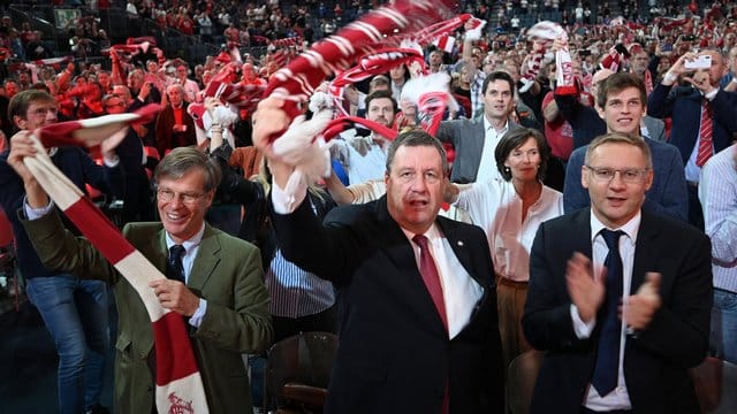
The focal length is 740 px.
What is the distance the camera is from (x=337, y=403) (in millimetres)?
2139

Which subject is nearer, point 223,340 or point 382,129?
point 223,340

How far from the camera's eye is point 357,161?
449cm

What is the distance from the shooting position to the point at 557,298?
2227mm

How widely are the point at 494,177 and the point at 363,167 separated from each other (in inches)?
30.7

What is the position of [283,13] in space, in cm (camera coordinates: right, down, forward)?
(-276, -633, 2422)

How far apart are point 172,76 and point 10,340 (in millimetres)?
6551

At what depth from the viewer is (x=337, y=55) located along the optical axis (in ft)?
7.19

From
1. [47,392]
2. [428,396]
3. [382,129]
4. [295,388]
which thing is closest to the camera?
[428,396]

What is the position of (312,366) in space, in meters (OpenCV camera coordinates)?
(-0.23, 0.65, 3.03)

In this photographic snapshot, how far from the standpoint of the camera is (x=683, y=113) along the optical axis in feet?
17.4

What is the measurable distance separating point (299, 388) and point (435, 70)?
639cm

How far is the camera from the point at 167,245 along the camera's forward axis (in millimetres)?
2602

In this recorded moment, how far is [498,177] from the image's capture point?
4.20 meters

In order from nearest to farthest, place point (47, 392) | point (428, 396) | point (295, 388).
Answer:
1. point (428, 396)
2. point (295, 388)
3. point (47, 392)

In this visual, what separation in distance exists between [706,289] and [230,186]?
7.39ft

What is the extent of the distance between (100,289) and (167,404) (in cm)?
144

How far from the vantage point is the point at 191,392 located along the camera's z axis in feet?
7.93

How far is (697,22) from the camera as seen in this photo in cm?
1917

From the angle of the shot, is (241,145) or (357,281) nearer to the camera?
(357,281)

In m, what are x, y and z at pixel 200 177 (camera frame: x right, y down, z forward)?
(-0.57, -0.10, 2.53)

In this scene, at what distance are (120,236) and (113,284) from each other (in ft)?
1.13

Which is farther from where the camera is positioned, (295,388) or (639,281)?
(295,388)
